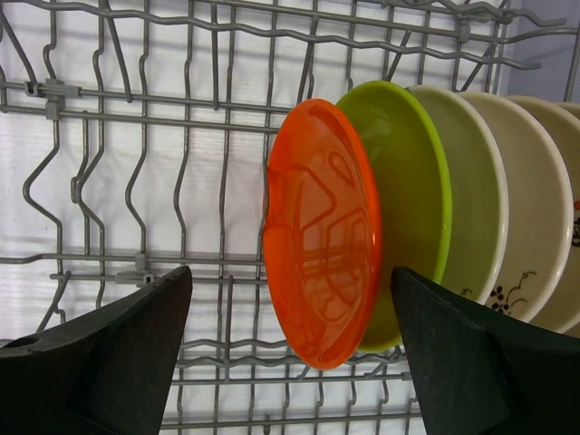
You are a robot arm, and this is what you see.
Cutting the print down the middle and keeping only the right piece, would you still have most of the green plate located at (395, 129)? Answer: yes
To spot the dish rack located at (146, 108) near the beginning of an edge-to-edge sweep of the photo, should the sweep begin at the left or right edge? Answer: left
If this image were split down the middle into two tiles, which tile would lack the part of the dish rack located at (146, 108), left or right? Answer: right
